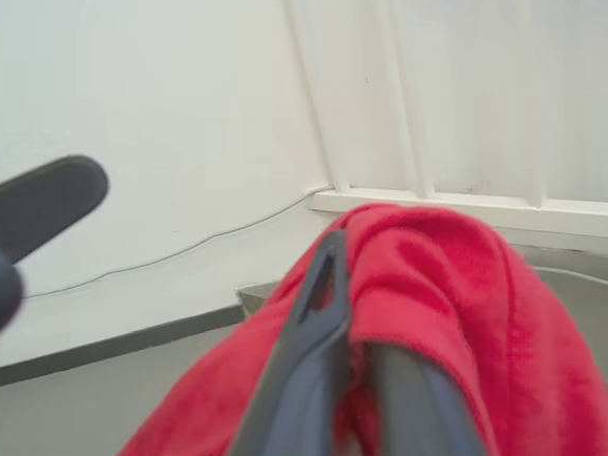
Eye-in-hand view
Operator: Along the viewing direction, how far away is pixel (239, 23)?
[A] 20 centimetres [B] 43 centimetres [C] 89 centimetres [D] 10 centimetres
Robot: C
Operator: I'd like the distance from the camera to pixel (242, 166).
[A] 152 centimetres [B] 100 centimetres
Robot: B
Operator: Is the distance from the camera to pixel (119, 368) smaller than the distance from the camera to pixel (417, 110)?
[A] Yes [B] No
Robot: B
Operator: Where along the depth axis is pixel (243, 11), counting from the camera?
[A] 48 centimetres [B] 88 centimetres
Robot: B
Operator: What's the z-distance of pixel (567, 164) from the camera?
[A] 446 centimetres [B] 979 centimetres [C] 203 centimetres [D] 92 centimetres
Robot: D
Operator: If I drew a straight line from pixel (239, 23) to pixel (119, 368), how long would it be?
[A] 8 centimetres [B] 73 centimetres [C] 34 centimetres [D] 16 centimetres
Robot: B
